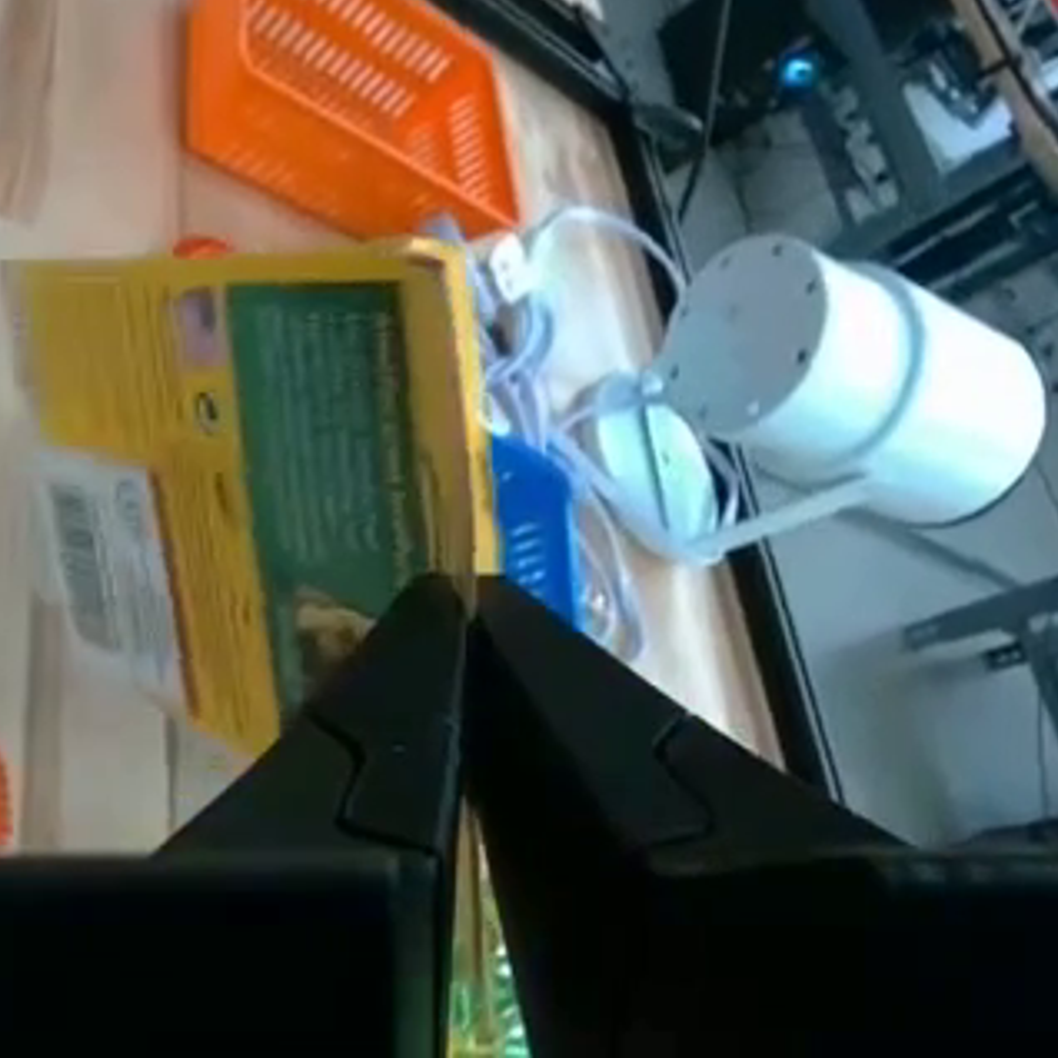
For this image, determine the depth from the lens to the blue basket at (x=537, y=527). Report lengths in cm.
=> 37.9 cm
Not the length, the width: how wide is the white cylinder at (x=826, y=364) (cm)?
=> 9.7 cm
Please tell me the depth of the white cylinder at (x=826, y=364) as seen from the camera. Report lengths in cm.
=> 43.7 cm
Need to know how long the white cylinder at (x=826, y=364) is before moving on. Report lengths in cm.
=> 17.1 cm
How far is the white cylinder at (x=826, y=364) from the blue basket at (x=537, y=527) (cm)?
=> 15.1 cm
